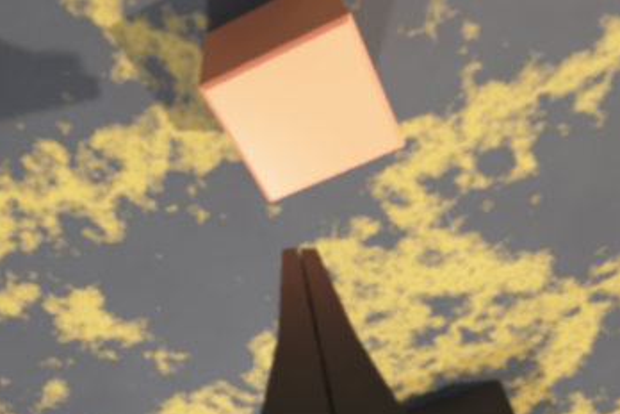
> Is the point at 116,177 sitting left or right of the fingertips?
Pretty sure it's left.
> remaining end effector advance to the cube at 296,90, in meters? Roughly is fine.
Close to 0.04 meters.
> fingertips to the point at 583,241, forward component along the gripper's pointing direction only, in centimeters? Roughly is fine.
Roughly 8 centimeters.
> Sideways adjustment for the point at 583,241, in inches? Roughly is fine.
Maybe 5 inches to the right.
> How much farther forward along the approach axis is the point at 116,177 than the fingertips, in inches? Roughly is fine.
I'd say 3 inches.
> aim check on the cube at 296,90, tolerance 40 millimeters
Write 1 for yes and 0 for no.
1
